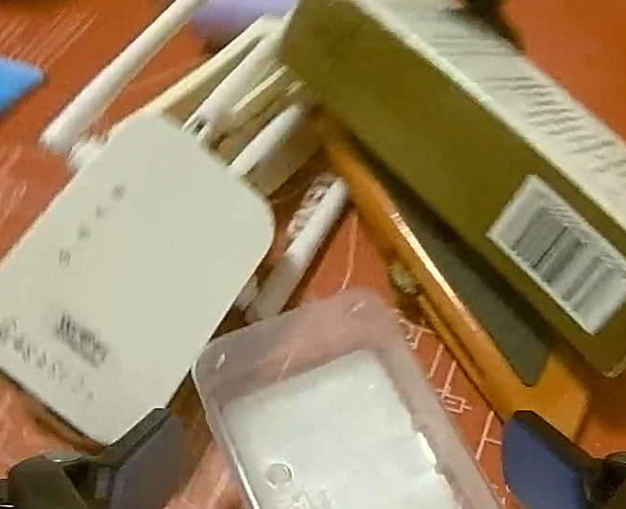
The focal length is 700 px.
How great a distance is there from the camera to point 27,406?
8.24 inches

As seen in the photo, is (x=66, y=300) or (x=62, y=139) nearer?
(x=66, y=300)

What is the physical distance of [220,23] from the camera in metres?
0.292

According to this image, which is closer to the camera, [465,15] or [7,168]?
[465,15]

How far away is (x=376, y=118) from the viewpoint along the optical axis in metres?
0.205

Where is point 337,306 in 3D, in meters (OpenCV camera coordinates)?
(0.007, 0.014, 0.189)

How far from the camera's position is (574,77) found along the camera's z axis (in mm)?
285

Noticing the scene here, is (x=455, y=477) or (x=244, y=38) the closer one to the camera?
(x=455, y=477)

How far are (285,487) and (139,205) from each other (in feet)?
0.284

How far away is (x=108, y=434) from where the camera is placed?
6.67 inches

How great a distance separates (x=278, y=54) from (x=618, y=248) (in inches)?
4.90

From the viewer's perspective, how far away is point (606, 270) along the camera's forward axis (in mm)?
167

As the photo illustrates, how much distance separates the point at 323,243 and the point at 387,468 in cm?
8.4

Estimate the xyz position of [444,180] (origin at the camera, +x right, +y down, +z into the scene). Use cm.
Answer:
(3.6, -2.1, 19.4)

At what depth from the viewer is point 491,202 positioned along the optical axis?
0.185 meters

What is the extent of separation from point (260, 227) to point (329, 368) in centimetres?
4.6

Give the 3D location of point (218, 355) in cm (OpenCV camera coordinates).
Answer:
(-2.6, 2.7, 19.1)

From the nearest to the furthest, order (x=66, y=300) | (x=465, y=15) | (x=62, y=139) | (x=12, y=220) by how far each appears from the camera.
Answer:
1. (x=66, y=300)
2. (x=62, y=139)
3. (x=465, y=15)
4. (x=12, y=220)

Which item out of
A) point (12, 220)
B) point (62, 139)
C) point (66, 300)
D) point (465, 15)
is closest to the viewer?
point (66, 300)

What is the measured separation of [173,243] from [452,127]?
0.272ft

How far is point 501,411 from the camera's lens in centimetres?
19.3

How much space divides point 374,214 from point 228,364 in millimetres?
66

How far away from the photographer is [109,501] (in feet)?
0.326
